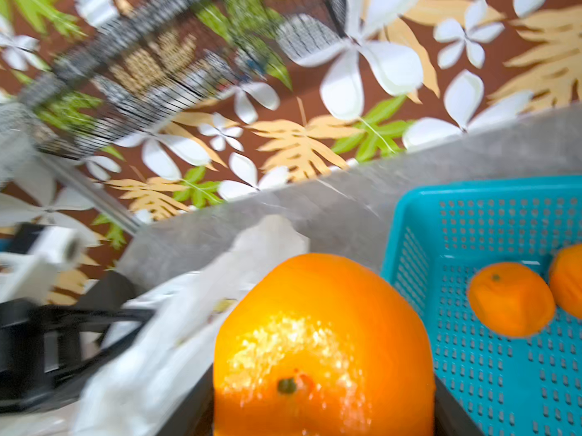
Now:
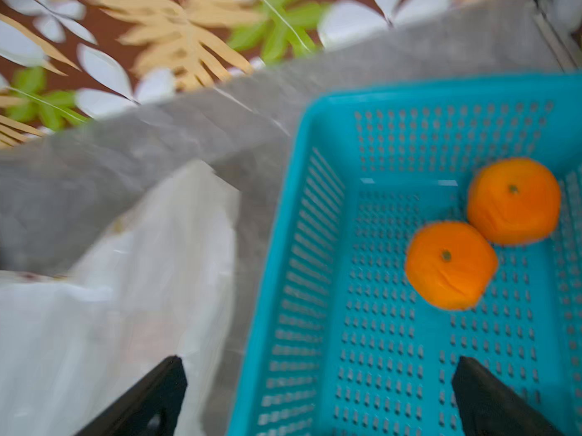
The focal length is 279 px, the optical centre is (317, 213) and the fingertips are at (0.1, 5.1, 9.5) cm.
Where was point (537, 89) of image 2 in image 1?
out of view
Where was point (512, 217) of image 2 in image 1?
out of view
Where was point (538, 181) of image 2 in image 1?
out of view
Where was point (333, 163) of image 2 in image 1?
[421, 241]
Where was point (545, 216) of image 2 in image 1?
out of view
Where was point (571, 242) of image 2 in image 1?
out of view
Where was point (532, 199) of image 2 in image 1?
out of view
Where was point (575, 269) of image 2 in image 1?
out of view
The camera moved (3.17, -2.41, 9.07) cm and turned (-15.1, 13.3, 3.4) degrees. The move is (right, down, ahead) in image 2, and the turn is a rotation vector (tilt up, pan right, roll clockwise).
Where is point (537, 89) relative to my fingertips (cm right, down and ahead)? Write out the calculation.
Same point in image 1: out of view, so can't triangulate
Depth by eye ≈ 22.7 cm
Right of the camera ≈ 18.0 cm
Down from the camera ≈ -9.5 cm
From the fingertips = (right, down, depth) - fingertips = (18.0, -9.5, 22.7) - (0.1, 5.1, 9.5) = (17.9, -14.6, 13.2) cm
Would the fingertips close on that exact spot? no
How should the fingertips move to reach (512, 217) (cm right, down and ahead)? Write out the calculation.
Same point in image 1: out of view, so can't triangulate
Depth by eye ≈ 24.1 cm
Right of the camera = (x - centre x) × depth / focal length = (512 - 317) × 24.1 / 279 = 16.8 cm
Down from the camera = (y - centre y) × depth / focal length = (217 - 213) × 24.1 / 279 = 0.3 cm
From the fingertips = (right, down, depth) - fingertips = (16.8, 0.3, 24.1) - (0.1, 5.1, 9.5) = (16.7, -4.8, 14.6) cm
Would the fingertips close on that exact spot? no
